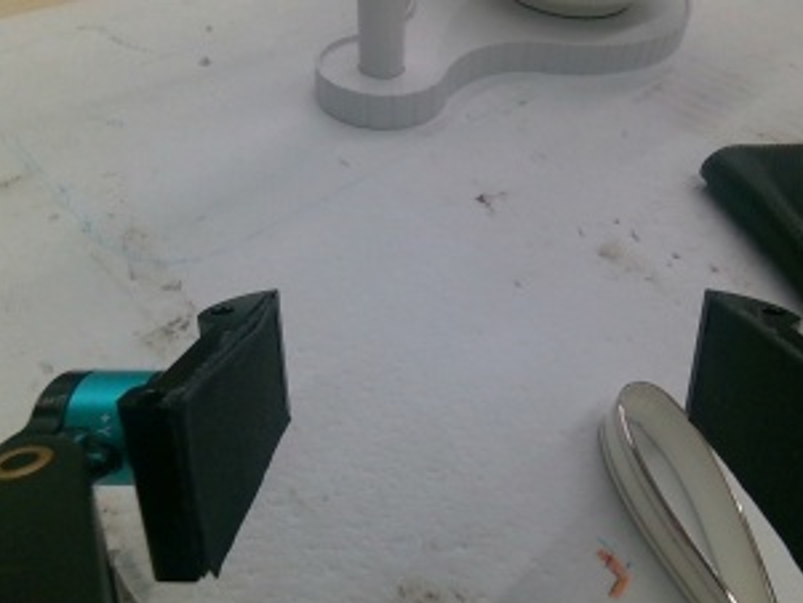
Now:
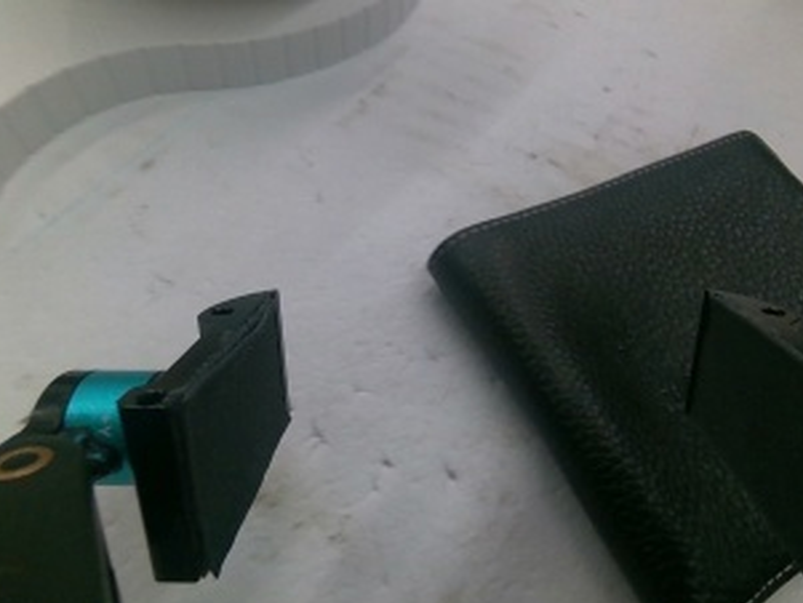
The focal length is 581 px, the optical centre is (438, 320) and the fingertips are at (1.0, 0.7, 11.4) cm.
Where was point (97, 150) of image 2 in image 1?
[493, 92]
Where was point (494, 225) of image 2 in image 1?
[750, 148]
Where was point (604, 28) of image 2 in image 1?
out of view
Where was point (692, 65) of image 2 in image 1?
out of view
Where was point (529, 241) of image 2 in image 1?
[774, 161]
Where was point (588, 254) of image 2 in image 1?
out of view
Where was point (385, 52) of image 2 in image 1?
[659, 69]
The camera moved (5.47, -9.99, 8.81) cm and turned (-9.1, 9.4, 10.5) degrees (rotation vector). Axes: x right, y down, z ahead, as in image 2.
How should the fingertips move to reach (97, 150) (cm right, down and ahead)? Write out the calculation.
Same point in image 1: (493, 92)
Lens distortion: small
Corrected for the turn = (493, 92) rotated by (9.1, -9.4, -10.5) degrees = (343, -21)
Parallax in x = 343 - 97 = 246 px
Pixels from centre = 343 - 438 = -95 px
Depth = (focal length * move right - pixels from centre * move ahead) / parallax = (581 * 5.47 - (-95) * 8.81) / 246 = (3178.07 - (-836.95)) / 246 = 4015.02 / 246 = 16.3 cm
Right of the camera = (x - centre x) * depth / focal length = (97 - 438) * 16.3 / 581 = -9.6 cm
Down from the camera = (y - centre y) * depth / focal length = (150 - 320) * 16.3 / 581 = -4.8 cm
From the fingertips = (right, down, depth) - fingertips = (-9.6, -4.8, 16.3) - (1.0, 0.7, 11.4) = (-10.6, -5.5, 4.9) cm
If I closed now, would that point be between the fingertips? no
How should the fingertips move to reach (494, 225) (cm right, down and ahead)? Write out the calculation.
Same point in image 1: (750, 148)
Lens distortion: small
Corrected for the turn = (750, 148) rotated by (9.1, -9.4, -10.5) degrees = (609, 11)
Parallax in y = 11 - 225 = -214 px
Pixels from centre = 11 - 320 = -309 px
Depth = (focal length * move down - pixels from centre * move ahead) / parallax = (581 * (-9.99) - (-309) * 8.81) / (-214) = (-5804.19 - (-2722.29)) / (-214) = -3081.9 / (-214) = 14.4 cm
Right of the camera = (x - centre x) * depth / focal length = (494 - 438) * 14.4 / 581 = 1.4 cm
Down from the camera = (y - centre y) * depth / focal length = (225 - 320) * 14.4 / 581 = -2.4 cm
From the fingertips = (right, down, depth) - fingertips = (1.4, -2.4, 14.4) - (1.0, 0.7, 11.4) = (0.4, -3.1, 3.0) cm
If I closed now, would that point be between the fingertips? no
